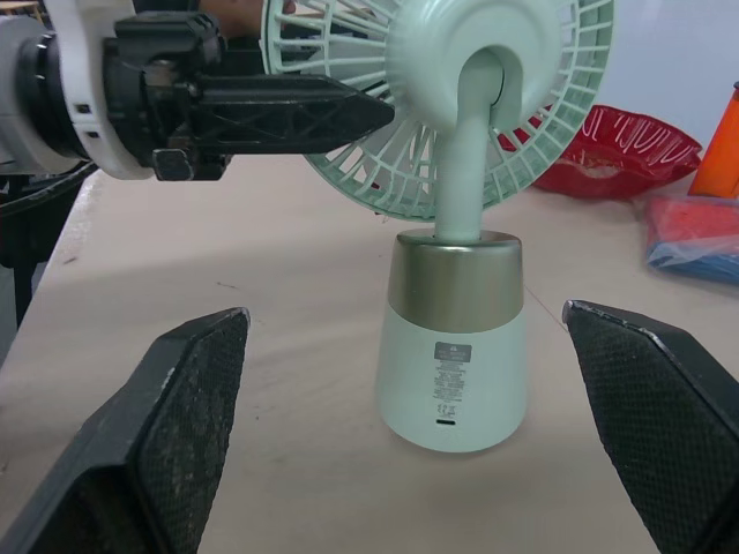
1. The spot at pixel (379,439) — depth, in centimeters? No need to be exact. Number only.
25
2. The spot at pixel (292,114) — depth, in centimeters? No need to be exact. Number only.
16
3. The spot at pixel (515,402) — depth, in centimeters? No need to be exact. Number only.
22
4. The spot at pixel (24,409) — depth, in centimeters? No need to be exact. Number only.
27
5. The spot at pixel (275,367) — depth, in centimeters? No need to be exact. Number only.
30
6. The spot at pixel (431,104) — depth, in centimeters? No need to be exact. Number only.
16
